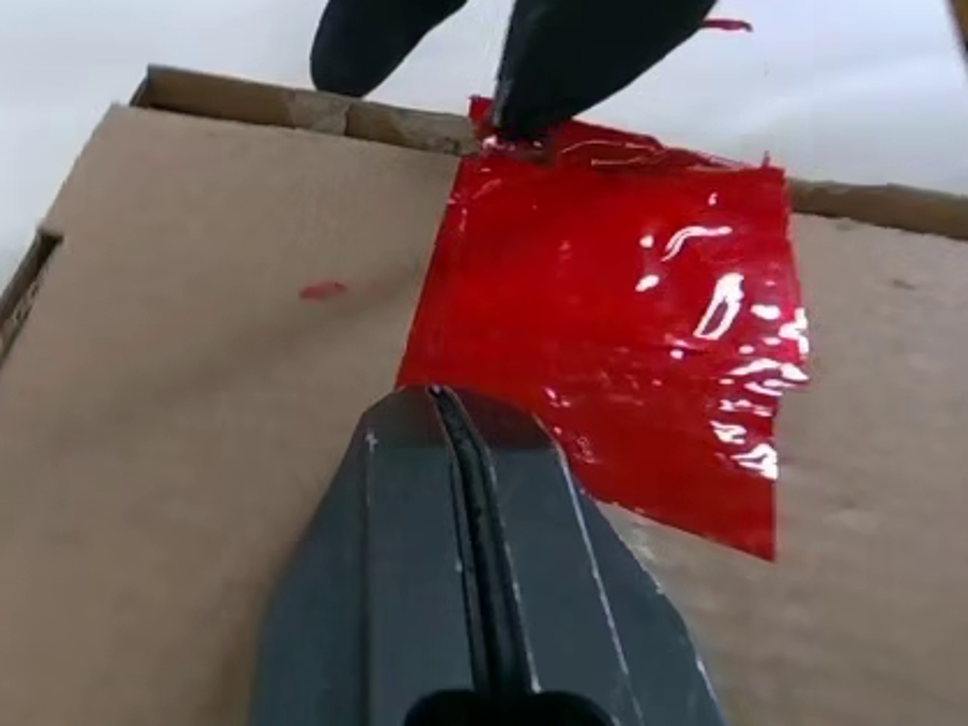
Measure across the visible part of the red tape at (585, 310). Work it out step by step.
True size ~ 4.6 cm
Opposite edges: (431, 267), (802, 372)
Size in pixels = sqrt((802 - 431)**2 + (372 - 267)**2) = 386 px
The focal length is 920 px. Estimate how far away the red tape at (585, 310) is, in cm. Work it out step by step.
Distance = focal length * true size / size in pixels = 920 * 4.6 / 386 = 11.0 cm
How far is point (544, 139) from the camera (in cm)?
13.6
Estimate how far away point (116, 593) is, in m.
0.091
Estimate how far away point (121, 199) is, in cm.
12.4
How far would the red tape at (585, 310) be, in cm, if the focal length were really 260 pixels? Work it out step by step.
Distance = focal length * true size / size in pixels = 260 * 4.6 / 386 = 3.1 cm
